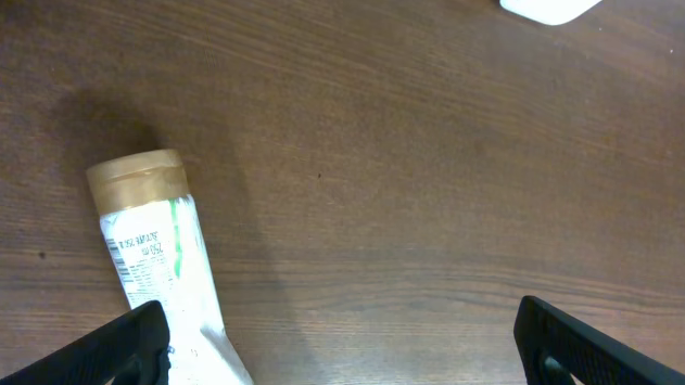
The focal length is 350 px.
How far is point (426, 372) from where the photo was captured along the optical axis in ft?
0.968

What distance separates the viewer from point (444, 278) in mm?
304

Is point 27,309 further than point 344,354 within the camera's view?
No

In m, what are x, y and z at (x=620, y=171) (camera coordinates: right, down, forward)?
(0.315, -0.023, 0.394)

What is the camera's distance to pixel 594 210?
376mm

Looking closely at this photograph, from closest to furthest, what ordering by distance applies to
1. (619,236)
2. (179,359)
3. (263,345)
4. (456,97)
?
(179,359), (263,345), (456,97), (619,236)

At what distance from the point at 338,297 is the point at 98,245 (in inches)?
6.41

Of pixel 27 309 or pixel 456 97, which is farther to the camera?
pixel 456 97

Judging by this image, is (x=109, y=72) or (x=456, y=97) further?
(x=456, y=97)

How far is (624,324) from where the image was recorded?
38.9cm

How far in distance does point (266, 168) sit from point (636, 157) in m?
0.426

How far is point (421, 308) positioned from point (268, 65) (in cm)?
22.8

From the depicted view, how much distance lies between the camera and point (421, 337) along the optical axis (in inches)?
11.60

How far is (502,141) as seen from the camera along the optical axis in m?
0.332

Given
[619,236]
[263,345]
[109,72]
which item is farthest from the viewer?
[619,236]

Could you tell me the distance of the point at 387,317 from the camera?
11.15 inches

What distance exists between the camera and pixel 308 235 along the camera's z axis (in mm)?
262

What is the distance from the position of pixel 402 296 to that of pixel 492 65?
229 millimetres

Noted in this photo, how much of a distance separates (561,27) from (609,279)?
277 mm

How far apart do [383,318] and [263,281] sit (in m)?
0.103

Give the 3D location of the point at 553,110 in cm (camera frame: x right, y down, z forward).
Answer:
(21.6, -8.4, 35.8)

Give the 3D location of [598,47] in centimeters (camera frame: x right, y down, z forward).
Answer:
(28.5, -16.2, 38.7)

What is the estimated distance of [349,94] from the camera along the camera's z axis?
10.90 inches
